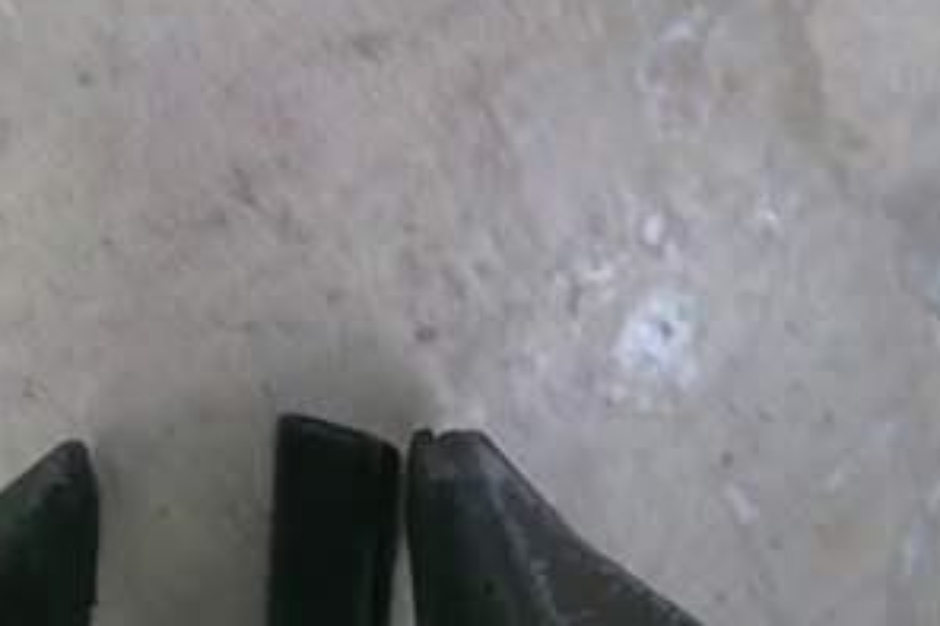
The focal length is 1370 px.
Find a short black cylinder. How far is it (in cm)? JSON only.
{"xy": [331, 465], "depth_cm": 15.2}
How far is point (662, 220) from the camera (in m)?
0.16
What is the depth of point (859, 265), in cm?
16.3
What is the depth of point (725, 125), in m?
0.16
